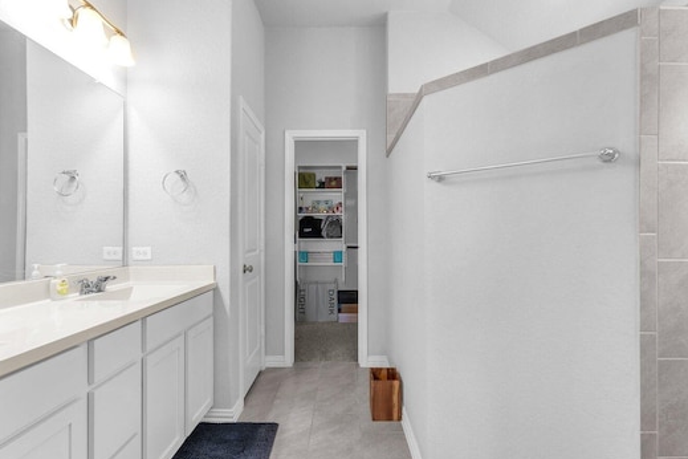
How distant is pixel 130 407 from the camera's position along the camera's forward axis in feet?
4.93

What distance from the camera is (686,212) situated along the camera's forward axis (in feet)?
3.79

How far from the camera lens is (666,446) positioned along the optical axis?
1.16m

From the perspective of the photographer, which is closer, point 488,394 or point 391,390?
point 488,394

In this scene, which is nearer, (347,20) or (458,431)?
(458,431)

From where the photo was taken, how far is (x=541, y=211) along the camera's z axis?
1.40 meters

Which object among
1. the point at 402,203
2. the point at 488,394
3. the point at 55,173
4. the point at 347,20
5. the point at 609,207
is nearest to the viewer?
the point at 609,207

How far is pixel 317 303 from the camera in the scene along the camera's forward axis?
5.31 meters

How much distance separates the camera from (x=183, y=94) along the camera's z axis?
2484mm

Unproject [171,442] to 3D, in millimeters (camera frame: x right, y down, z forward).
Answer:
(-794, 980, 1855)

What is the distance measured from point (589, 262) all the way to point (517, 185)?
1.16 feet

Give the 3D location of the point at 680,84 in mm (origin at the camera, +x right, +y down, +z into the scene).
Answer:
(944, -407, 1149)

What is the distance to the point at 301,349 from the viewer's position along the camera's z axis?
13.1 feet

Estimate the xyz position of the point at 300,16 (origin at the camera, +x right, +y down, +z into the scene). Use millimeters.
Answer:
(-374, -1810, 3448)

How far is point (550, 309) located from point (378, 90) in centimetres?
273

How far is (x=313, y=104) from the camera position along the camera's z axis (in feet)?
11.8

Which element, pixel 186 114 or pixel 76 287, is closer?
pixel 76 287

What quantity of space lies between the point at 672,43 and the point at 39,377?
1949 millimetres

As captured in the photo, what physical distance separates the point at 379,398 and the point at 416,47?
2.73 m

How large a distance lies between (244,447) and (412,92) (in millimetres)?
2807

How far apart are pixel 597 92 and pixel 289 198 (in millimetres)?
2623

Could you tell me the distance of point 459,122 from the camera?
1658mm

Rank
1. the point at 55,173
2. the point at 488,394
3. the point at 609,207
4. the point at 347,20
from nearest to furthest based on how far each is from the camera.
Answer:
the point at 609,207
the point at 488,394
the point at 55,173
the point at 347,20
